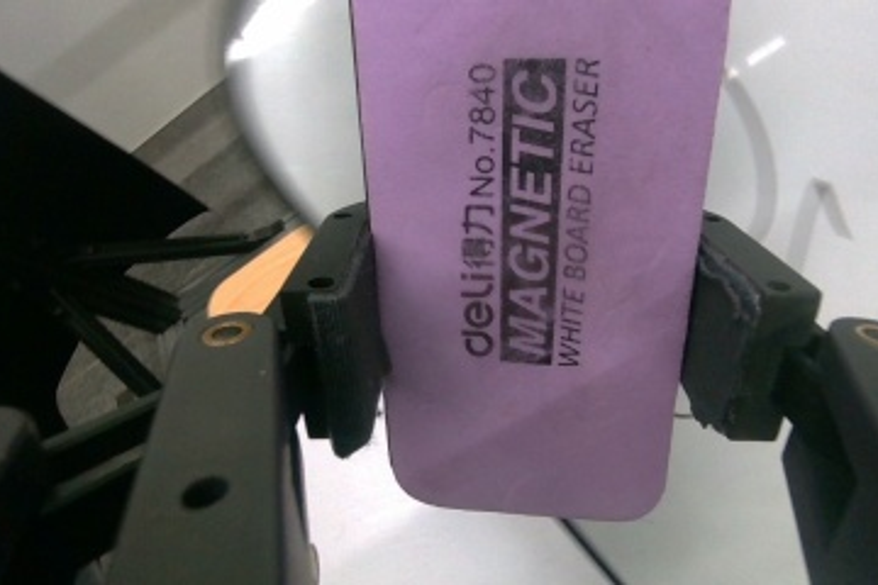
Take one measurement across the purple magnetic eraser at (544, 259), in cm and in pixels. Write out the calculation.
Real span ≈ 5.6 cm
Edge pixels: (379, 259), (693, 259)
Apparent span = 693 - 379 = 314 px
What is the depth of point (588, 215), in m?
0.09
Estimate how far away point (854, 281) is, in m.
0.28
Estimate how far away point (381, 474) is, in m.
0.32
